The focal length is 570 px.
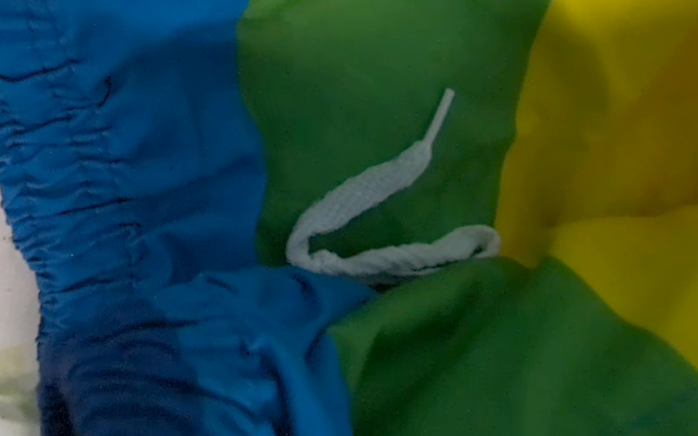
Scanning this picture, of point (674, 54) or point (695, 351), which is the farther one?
point (674, 54)

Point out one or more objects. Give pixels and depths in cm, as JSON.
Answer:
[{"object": "white drawstring", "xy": [378, 187], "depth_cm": 14.7}, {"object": "gathered blue waistband", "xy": [68, 158], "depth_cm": 10.3}]

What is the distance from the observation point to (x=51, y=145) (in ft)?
0.332

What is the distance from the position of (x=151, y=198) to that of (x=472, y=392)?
0.077 m

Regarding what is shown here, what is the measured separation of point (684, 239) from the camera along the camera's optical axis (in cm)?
15.4

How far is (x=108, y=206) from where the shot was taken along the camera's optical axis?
0.110 meters

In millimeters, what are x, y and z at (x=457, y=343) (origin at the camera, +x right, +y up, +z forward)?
(22, -26, 142)

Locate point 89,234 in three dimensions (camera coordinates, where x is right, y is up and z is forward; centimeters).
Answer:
(-5.4, -0.4, 10.9)

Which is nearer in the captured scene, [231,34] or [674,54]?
[231,34]

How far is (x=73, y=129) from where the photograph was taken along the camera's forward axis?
0.102 meters

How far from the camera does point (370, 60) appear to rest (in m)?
0.132

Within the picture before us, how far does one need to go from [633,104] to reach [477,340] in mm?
69

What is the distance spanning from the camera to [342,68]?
0.130 m

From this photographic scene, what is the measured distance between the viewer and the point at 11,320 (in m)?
0.142

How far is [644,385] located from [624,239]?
0.117ft

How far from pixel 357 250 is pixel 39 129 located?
8.3cm

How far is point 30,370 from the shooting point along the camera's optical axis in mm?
150
